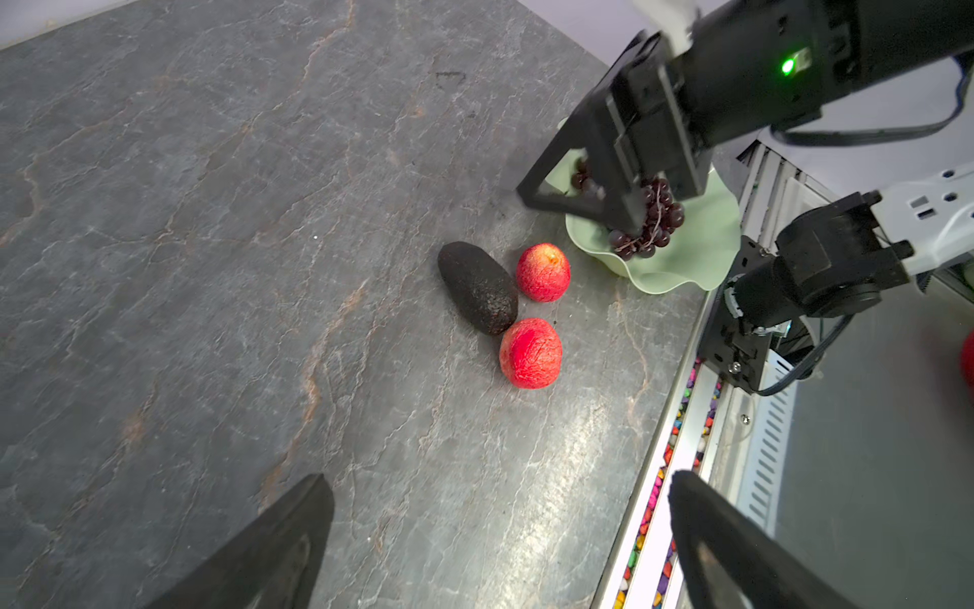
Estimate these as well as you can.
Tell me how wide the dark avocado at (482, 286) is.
approx. 51 millimeters
